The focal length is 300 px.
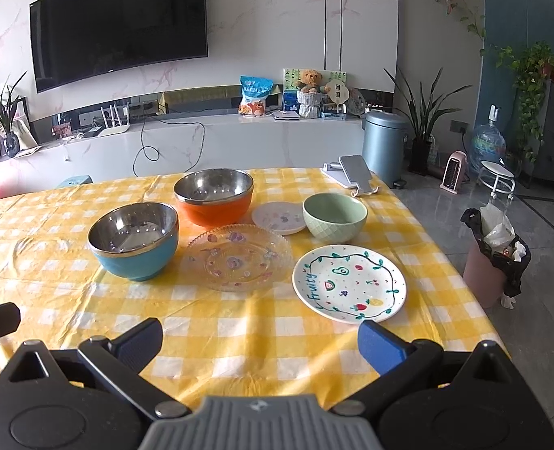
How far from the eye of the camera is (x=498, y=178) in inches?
62.34

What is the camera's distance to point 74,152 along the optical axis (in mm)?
1501

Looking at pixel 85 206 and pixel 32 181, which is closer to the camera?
pixel 85 206

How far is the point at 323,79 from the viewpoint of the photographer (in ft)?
5.46

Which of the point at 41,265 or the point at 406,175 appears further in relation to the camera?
the point at 406,175

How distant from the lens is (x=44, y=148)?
4.870ft

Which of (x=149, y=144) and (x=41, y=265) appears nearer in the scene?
(x=41, y=265)

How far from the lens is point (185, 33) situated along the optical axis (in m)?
1.40

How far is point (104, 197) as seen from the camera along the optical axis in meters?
0.59

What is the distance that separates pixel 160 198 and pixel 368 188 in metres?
0.42

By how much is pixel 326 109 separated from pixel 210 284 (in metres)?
1.57

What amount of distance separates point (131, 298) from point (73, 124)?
1.94m

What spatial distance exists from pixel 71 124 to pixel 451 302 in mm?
2239

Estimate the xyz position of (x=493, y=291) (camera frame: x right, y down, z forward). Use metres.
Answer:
(0.693, 0.193, 0.767)

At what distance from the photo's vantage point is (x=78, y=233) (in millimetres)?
465

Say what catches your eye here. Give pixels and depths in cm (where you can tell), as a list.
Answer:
- clear glass plate [236, 258]
- green bowl [334, 216]
- phone stand [353, 175]: 59.9 cm
- orange steel-lined bowl [214, 197]
- blue steel-lined bowl [135, 242]
- white fruit-pattern plate [349, 283]: 36.8 cm

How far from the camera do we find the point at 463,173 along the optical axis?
5.145ft

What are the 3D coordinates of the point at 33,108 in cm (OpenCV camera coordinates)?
(-169.1, -87.8, 150.6)
